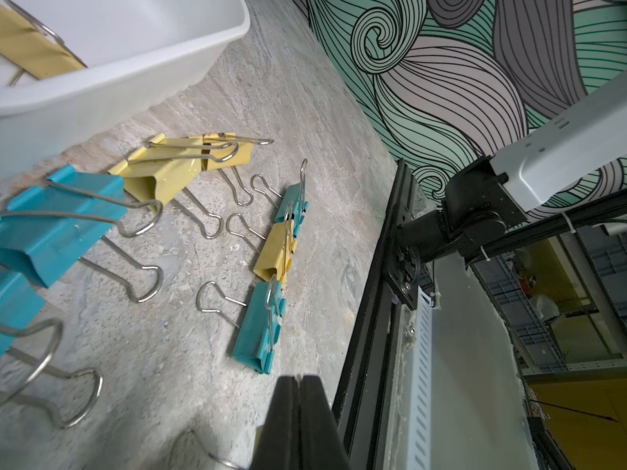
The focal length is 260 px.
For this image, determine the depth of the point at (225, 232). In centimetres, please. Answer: 18.9
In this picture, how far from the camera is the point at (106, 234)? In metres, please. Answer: 0.133
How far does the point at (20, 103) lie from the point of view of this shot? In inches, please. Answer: 2.8
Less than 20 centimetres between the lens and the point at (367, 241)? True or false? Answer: False.
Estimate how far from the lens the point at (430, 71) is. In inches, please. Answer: 22.3
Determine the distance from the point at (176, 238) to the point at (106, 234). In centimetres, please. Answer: 3.6
